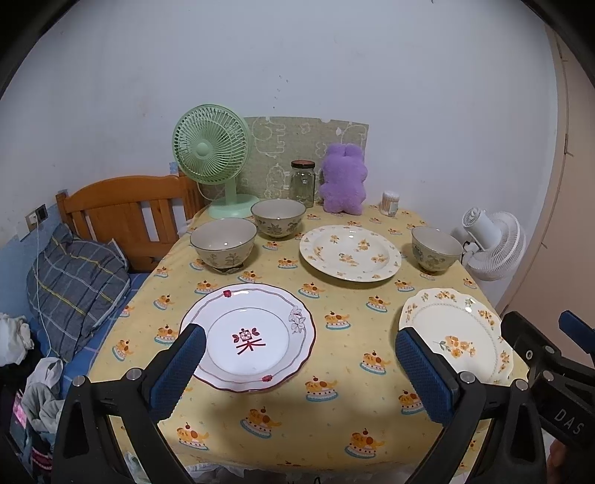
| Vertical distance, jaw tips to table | 156 mm |
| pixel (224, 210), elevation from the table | 17 mm |
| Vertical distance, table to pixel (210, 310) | 19 mm |
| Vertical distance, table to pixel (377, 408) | 0 mm |
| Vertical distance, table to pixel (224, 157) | 183 mm |
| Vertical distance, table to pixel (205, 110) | 303 mm |
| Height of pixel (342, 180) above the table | 103 mm |
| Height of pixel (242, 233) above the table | 49 mm |
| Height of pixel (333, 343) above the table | 0 mm |
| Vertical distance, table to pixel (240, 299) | 19 mm |
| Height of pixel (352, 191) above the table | 74 mm |
